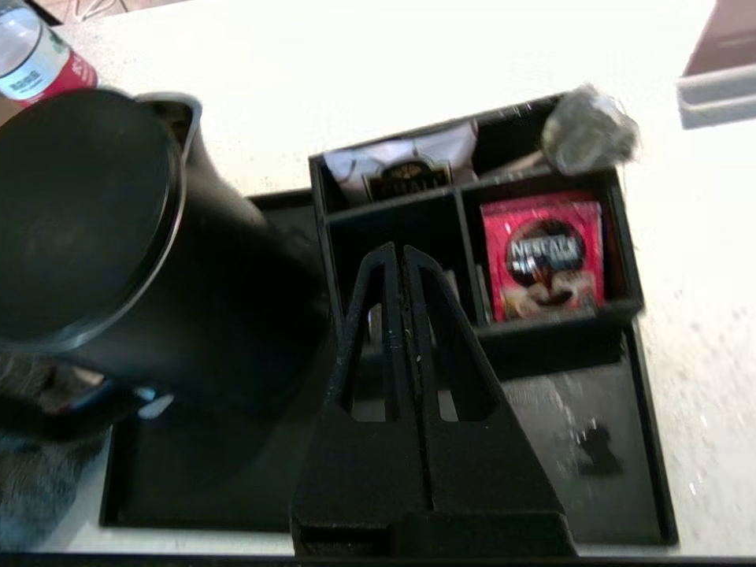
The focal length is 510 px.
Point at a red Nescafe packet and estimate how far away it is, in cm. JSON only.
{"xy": [545, 227], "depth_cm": 30.2}
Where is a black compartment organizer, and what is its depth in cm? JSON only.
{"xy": [565, 357], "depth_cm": 32.5}
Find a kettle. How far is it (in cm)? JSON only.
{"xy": [121, 270], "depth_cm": 20.6}
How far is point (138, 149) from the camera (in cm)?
21.8
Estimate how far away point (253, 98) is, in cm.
45.8
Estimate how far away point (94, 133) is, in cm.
22.5
